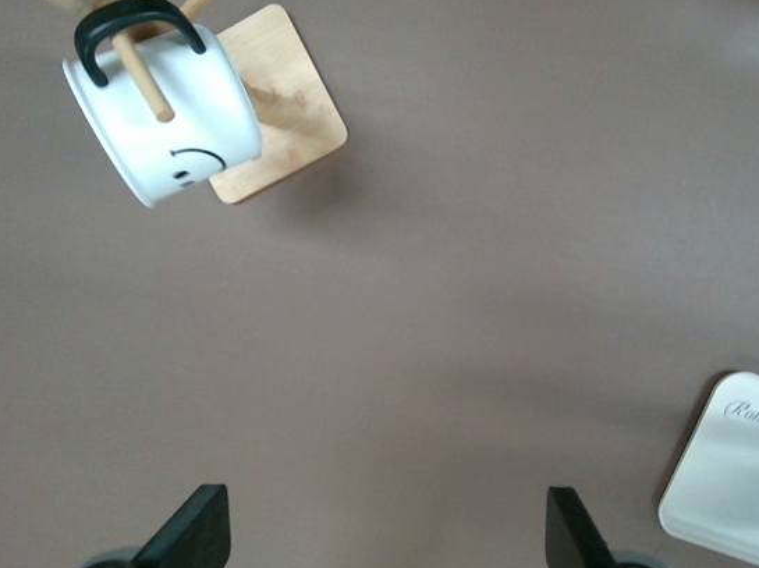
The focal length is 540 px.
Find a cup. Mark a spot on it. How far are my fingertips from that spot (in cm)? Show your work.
Where the fingertips would meet: pixel (388, 516), depth: about 16.4 cm
Cup: pixel (212, 135), depth: about 32.6 cm
Ahead = object depth - fingertip depth = 32.6 - 16.4 = 16.2 cm
Right of the fingertips: about -11.7 cm
Down from the fingertips: about -17.0 cm
Straight-line distance = sqrt(ahead^2 + right^2 + down^2) = sqrt(16.2^2 + (-11.7)^2 + (-17.0)^2) = 26.2 cm
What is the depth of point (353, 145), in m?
0.599
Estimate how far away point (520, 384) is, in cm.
64.2
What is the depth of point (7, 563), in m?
0.672
